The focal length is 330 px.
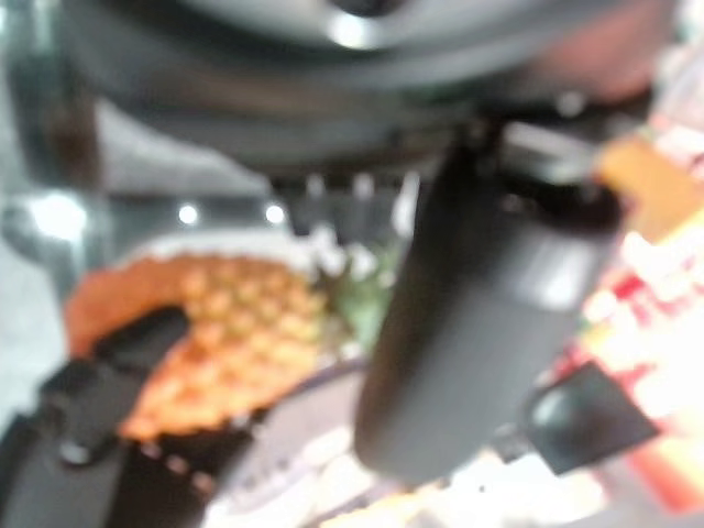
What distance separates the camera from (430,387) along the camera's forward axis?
0.068 m

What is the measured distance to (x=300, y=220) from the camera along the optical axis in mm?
139

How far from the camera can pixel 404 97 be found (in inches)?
1.81

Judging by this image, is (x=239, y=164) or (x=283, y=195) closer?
(x=239, y=164)

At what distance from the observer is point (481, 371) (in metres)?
0.061

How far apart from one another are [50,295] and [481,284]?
28.4cm

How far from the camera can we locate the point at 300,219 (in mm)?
139

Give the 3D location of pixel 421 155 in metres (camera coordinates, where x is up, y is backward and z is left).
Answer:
(0.024, -0.065, -0.011)

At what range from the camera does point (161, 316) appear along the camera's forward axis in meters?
0.137

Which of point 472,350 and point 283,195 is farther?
point 283,195

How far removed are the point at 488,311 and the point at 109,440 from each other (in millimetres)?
147

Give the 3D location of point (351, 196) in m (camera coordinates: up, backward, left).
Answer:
(0.032, -0.132, 0.006)

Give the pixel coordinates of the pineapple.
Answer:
[237,329]

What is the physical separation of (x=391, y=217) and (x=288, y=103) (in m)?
0.106

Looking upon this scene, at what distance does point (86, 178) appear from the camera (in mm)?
184

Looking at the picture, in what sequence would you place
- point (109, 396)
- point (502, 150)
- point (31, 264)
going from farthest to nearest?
1. point (31, 264)
2. point (109, 396)
3. point (502, 150)

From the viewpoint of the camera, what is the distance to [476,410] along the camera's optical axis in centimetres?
6.8

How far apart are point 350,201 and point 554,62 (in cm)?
9.8
